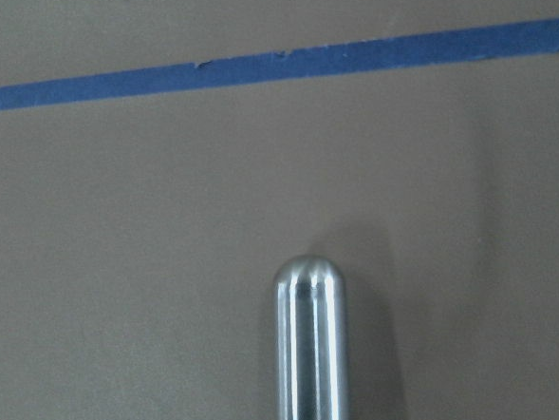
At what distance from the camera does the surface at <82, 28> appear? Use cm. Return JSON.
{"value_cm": 17.9}
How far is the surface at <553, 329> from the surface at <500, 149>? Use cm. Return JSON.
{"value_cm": 5.9}
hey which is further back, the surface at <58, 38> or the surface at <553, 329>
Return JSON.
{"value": "surface at <58, 38>"}
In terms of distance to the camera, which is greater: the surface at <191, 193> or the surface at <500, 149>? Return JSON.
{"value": "surface at <191, 193>"}
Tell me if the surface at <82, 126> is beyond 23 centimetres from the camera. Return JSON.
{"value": false}
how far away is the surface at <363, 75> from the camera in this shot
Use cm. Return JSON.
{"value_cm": 14.8}
